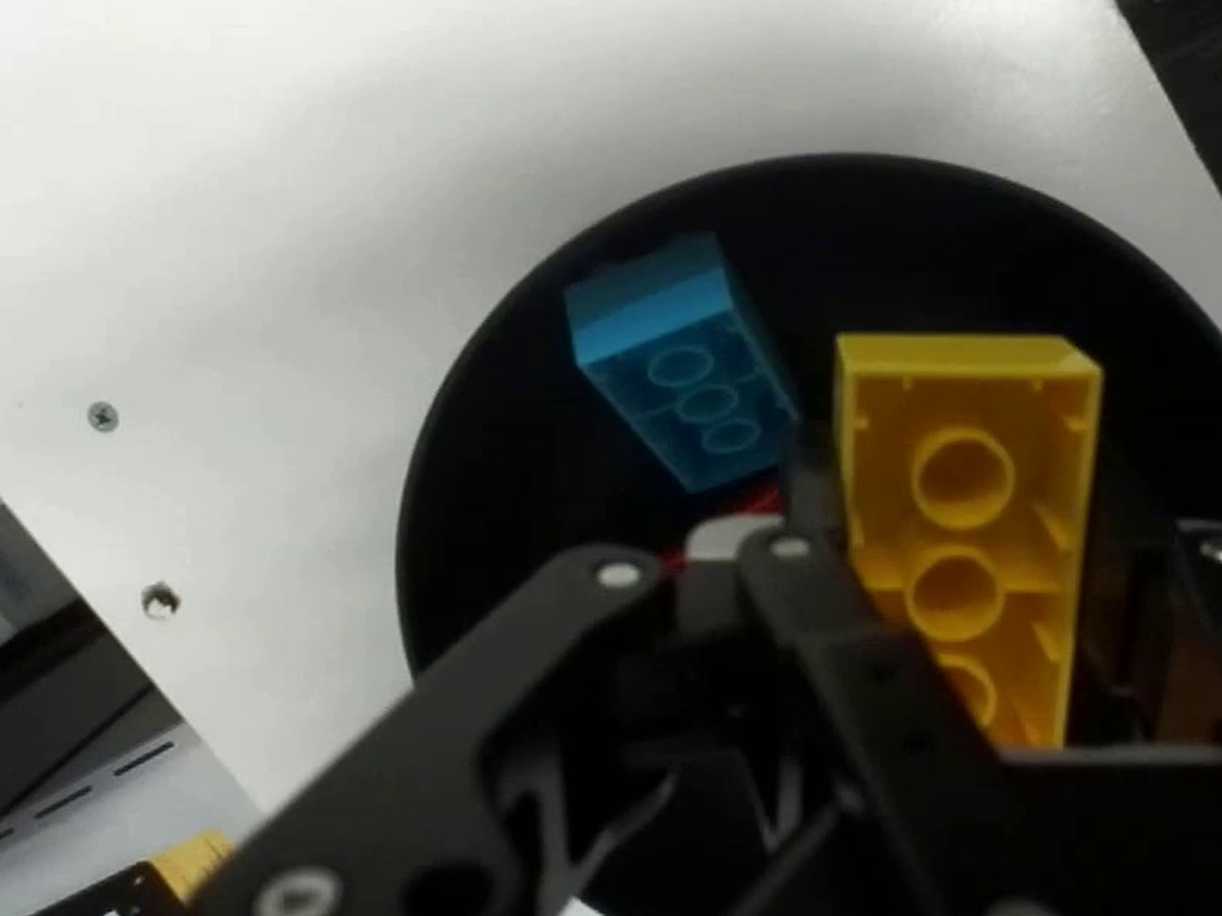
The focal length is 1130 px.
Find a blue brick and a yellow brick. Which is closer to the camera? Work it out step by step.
Blue brick: pixel (680, 363), depth ≈ 22.5 cm
Yellow brick: pixel (960, 533), depth ≈ 15.7 cm
Compare the depths: 15.7 < 22.5
Answer: yellow brick
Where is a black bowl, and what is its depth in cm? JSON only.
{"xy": [977, 241], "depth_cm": 21.4}
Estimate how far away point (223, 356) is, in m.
0.281
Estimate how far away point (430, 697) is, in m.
0.099
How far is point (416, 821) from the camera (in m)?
0.085
